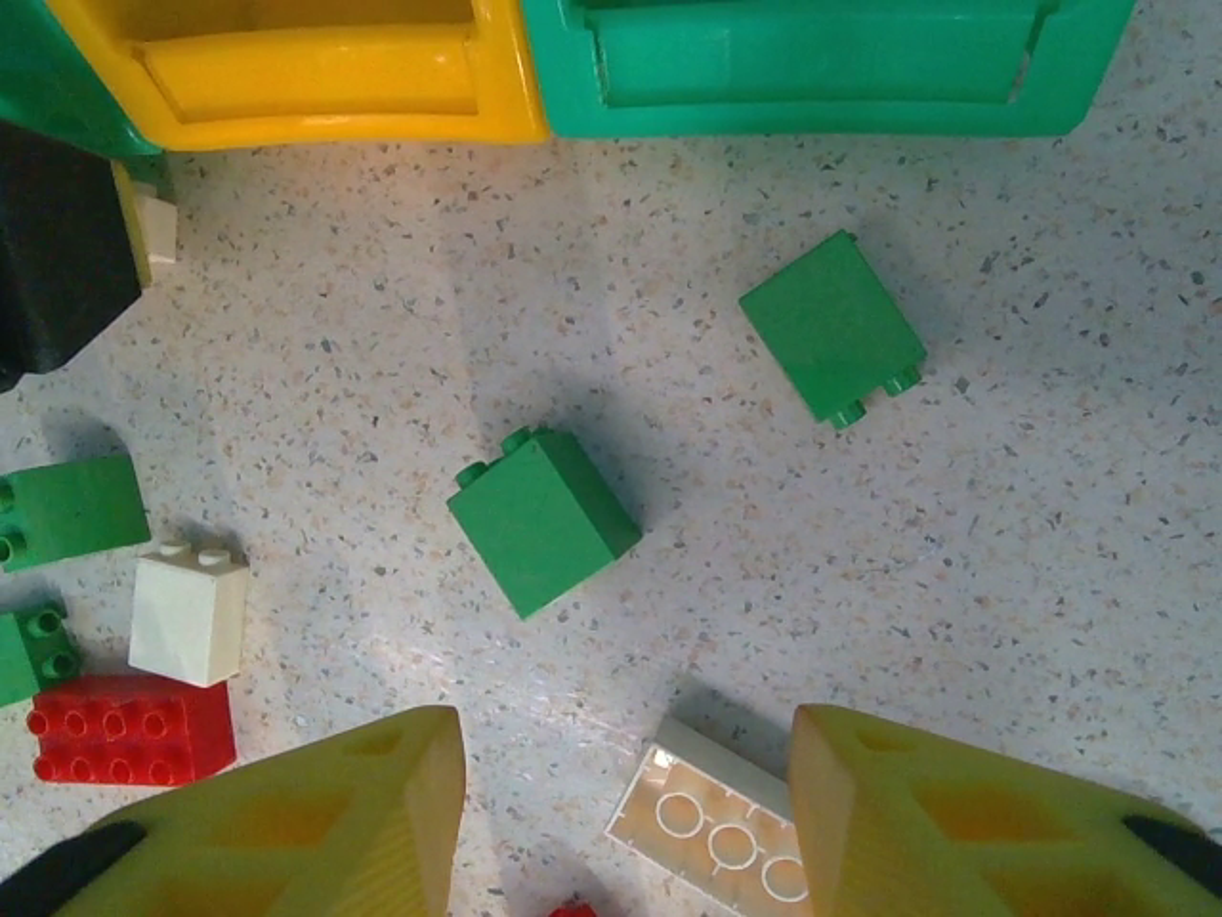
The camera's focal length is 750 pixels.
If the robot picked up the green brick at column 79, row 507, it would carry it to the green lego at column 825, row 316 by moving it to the right in the frame.
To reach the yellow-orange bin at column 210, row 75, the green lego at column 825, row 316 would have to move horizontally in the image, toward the left.
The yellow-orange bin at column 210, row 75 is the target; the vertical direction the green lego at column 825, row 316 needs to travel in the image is up.
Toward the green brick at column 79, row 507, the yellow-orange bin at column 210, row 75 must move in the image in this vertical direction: down.
